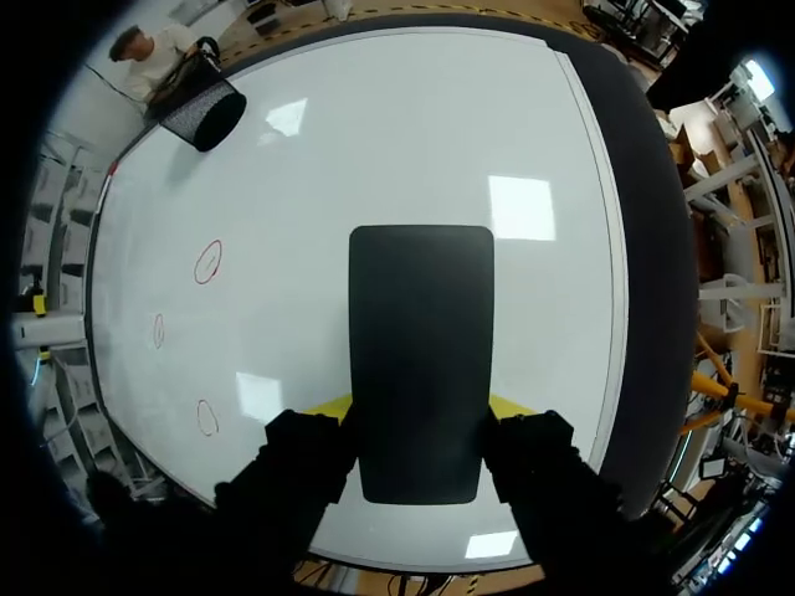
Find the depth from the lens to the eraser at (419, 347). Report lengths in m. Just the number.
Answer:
0.087
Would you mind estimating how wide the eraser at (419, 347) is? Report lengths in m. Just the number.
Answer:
0.049
